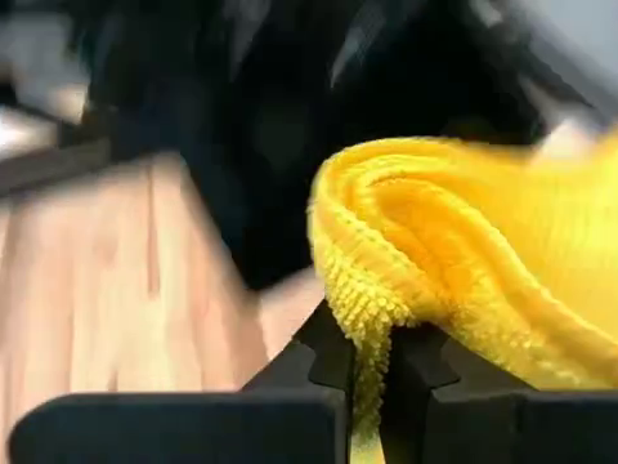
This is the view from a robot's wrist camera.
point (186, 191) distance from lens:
48.8 centimetres.
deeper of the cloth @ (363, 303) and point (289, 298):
Point (289, 298).
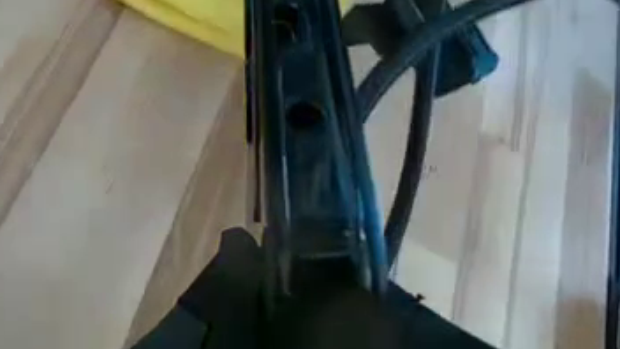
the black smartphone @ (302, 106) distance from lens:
8.2 centimetres.
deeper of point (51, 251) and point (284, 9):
Point (51, 251).
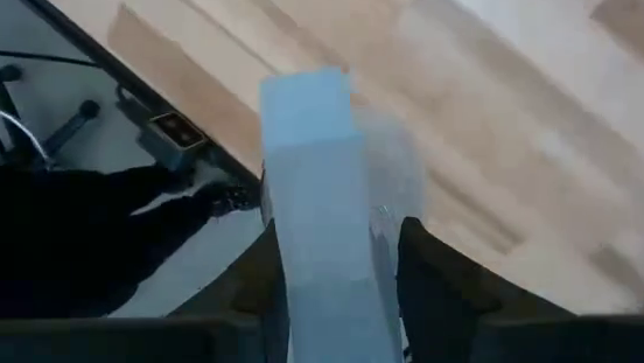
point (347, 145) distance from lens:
8.9 centimetres.
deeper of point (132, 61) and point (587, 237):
Point (132, 61).
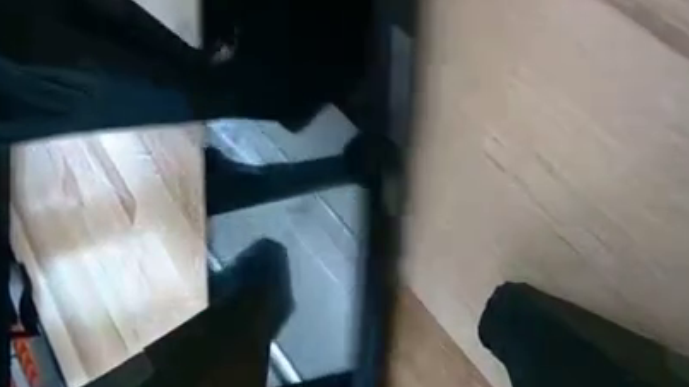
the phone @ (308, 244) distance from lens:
13.4 centimetres.
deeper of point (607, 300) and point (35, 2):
Point (35, 2).
